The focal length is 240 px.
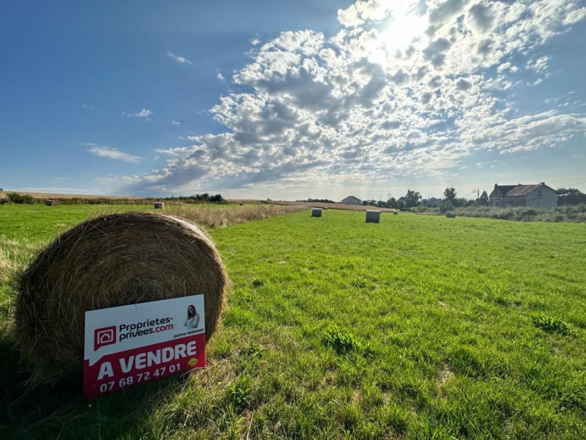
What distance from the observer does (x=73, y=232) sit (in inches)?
98.3

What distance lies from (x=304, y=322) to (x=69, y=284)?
3016mm

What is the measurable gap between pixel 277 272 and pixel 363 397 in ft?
14.1

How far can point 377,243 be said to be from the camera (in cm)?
1140

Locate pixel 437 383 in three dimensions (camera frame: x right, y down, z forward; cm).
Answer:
(158, 179, 267)

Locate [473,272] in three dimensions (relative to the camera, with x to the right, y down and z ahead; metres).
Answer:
(5.15, 1.50, 7.00)

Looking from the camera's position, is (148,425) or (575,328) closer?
(148,425)

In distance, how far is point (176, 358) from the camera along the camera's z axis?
2.66 meters

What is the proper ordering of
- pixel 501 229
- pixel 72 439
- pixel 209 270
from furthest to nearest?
pixel 501 229 → pixel 209 270 → pixel 72 439

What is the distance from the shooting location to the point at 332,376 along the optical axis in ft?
8.92

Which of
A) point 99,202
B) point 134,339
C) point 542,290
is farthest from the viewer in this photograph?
point 99,202

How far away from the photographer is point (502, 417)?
7.45 ft

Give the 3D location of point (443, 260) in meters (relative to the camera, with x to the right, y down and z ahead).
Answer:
(5.13, 1.40, 8.34)

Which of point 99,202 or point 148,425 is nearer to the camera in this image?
point 148,425

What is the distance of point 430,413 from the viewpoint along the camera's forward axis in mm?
2275

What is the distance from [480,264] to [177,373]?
9.16 meters

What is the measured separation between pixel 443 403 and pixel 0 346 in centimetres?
487

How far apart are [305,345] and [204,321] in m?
1.37

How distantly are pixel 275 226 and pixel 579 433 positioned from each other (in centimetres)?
1636

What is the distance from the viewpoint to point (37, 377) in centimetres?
238

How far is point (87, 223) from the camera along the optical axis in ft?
8.29

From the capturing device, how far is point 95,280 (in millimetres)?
2541

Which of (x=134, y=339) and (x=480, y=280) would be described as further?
(x=480, y=280)
